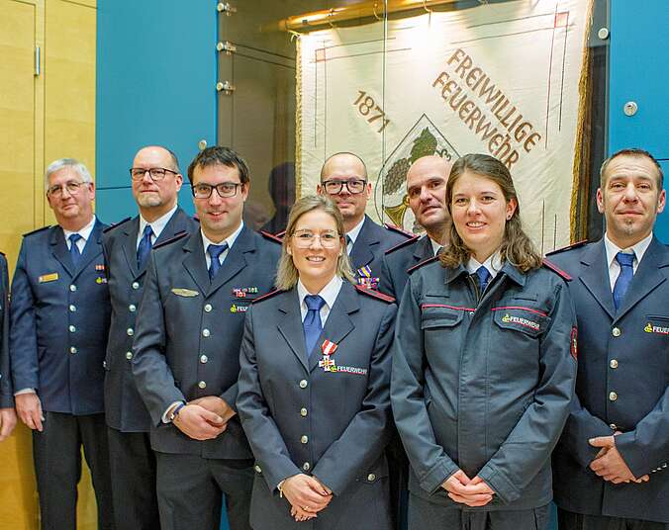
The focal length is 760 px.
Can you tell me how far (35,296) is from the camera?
343 centimetres

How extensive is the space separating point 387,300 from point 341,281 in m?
0.16

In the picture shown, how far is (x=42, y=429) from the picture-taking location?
3395mm

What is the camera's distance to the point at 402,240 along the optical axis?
3002mm

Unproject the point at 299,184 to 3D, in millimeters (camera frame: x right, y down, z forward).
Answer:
(-166, -381, 3605)

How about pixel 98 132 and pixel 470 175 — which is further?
pixel 98 132

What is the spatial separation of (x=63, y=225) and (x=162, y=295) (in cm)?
100

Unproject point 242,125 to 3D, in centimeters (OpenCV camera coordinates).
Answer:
(-45, -69, 377)

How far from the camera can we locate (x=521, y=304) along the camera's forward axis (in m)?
2.18

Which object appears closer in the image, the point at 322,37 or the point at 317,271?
the point at 317,271

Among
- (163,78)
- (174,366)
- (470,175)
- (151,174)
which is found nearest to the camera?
(470,175)

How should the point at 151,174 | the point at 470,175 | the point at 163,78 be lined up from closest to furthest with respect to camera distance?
1. the point at 470,175
2. the point at 151,174
3. the point at 163,78

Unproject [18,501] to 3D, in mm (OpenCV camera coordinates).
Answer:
(-1537, 1152, 3713)

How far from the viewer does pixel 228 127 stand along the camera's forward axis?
150 inches

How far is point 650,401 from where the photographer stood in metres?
2.24

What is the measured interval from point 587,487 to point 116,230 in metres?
2.17

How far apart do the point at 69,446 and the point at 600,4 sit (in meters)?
2.86

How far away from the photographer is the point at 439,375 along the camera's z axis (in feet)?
7.27

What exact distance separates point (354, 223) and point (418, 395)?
0.92 m

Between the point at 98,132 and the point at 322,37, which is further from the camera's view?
the point at 98,132

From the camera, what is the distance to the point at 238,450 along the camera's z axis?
8.67ft

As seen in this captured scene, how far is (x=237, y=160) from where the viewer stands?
2.79 m

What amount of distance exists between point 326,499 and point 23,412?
1.72 metres
